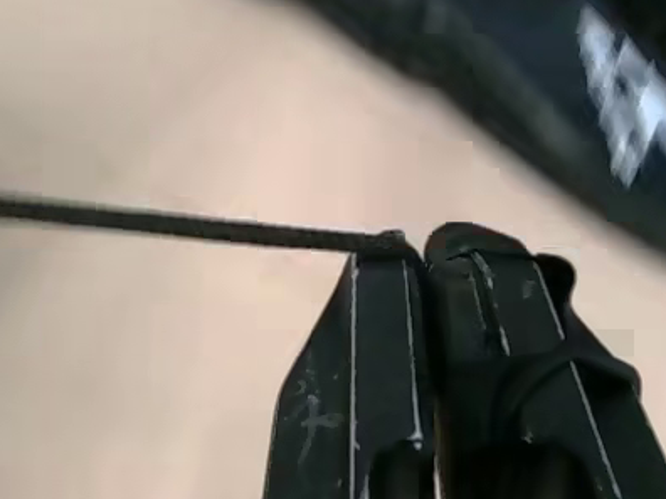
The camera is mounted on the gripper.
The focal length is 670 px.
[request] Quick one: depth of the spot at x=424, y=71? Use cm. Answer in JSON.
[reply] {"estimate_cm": 42.9}
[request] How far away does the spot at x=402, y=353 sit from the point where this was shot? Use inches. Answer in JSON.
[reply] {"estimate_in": 2.6}
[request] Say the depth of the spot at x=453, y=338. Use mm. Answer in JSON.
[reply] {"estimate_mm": 70}
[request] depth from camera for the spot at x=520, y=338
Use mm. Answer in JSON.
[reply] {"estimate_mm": 68}
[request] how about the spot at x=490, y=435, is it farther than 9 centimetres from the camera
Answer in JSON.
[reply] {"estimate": false}
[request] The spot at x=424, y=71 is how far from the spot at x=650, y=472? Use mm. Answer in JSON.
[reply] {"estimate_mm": 397}
